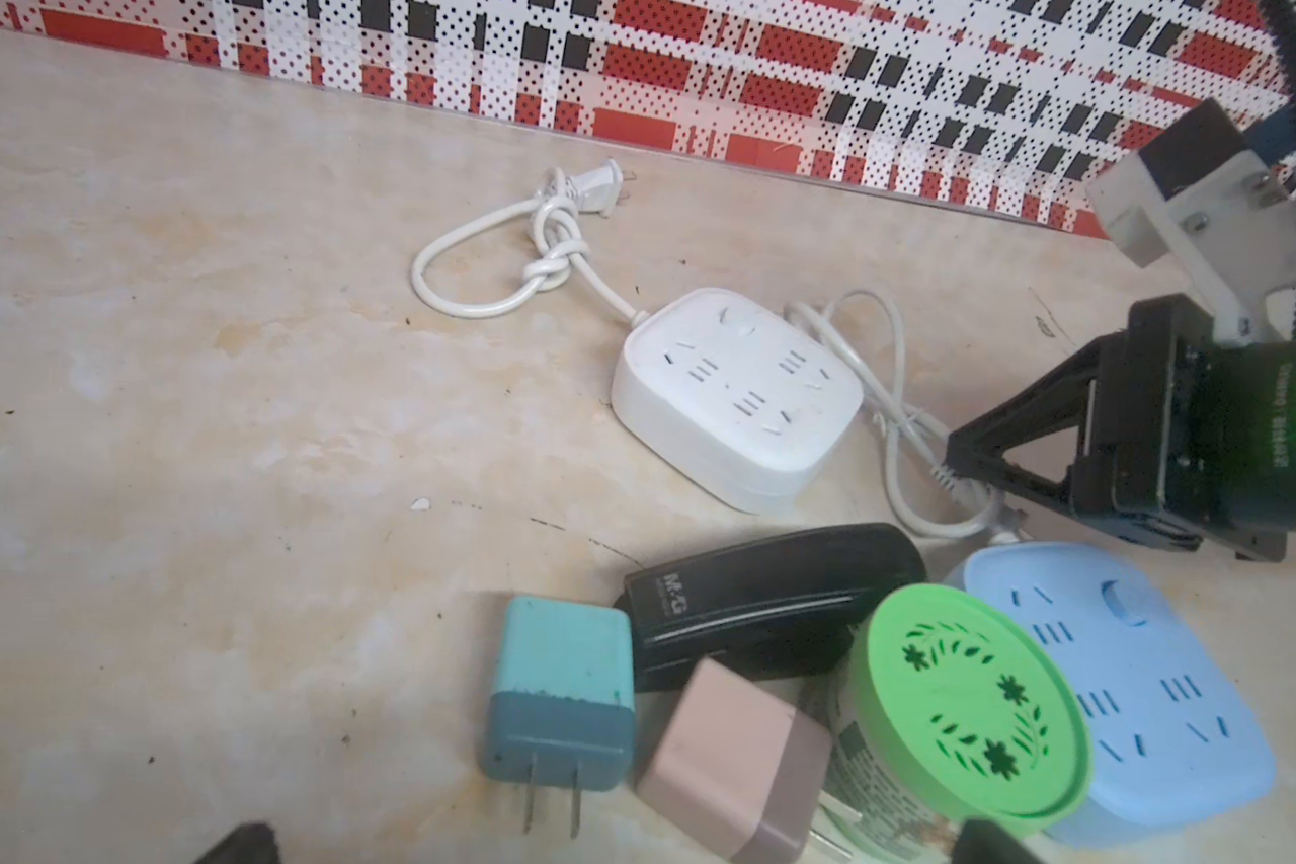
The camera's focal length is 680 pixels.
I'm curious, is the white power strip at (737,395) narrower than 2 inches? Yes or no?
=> No
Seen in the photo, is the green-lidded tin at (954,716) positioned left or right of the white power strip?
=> Right
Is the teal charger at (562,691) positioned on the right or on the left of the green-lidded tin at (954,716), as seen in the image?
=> Left
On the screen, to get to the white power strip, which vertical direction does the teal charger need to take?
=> Up
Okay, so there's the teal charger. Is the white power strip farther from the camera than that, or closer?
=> Farther
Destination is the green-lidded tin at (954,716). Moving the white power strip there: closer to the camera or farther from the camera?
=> Closer
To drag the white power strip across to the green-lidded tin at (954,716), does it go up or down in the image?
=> Down
